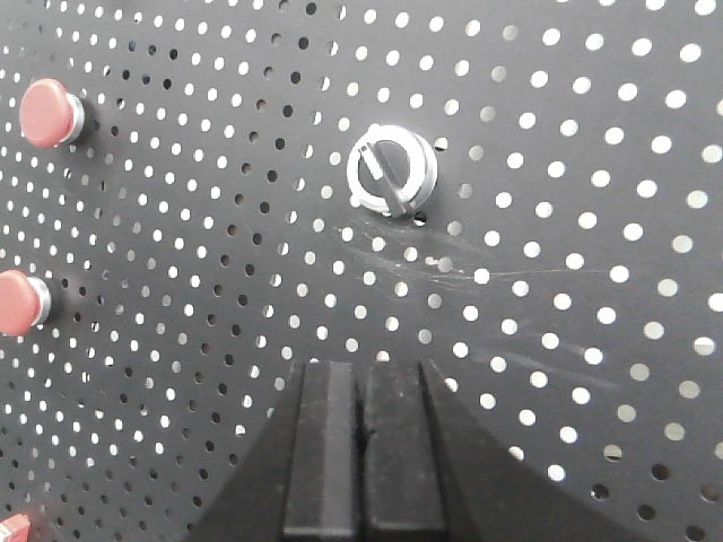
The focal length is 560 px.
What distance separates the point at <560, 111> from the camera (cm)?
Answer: That's 20.6 cm.
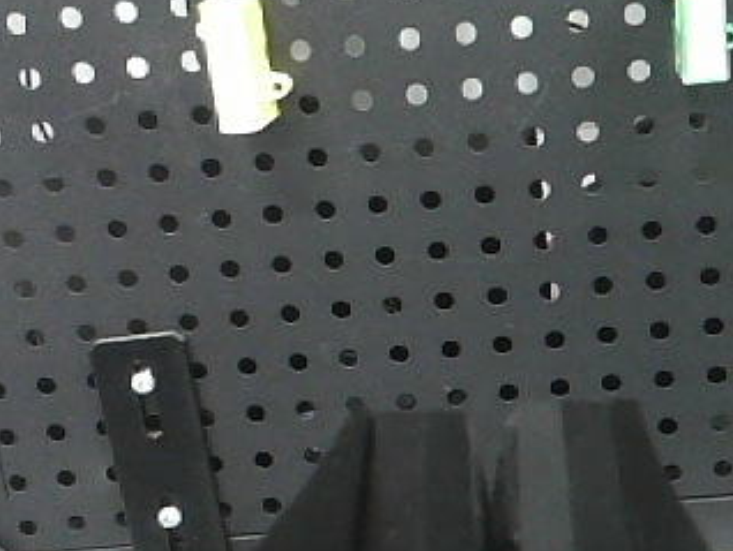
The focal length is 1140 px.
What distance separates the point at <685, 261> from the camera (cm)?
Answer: That's 33.3 cm.
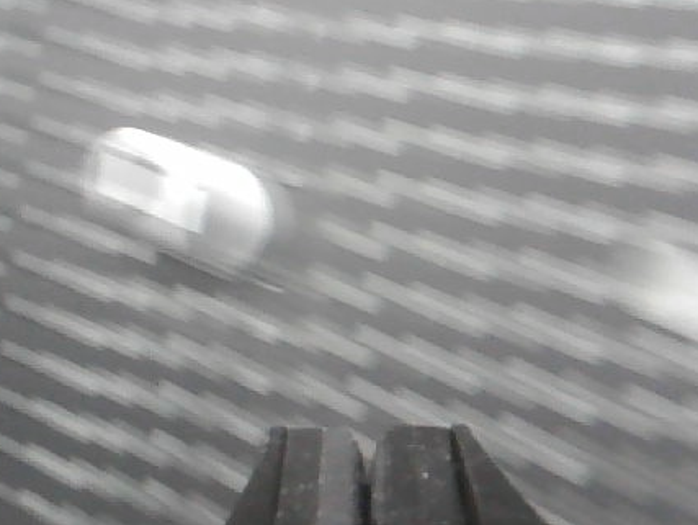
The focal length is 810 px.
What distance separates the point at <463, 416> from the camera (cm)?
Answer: That's 22.9 cm.
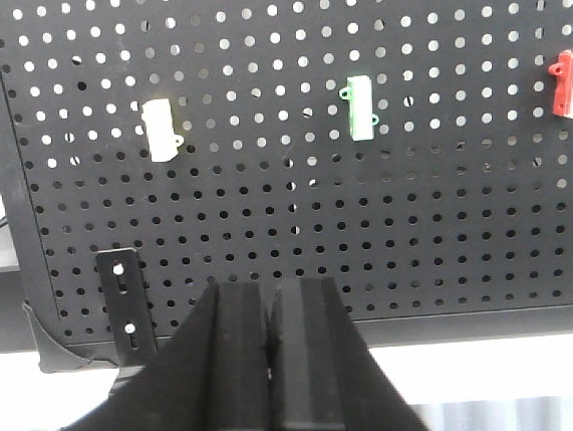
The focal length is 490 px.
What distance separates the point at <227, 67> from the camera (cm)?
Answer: That's 31.2 cm.
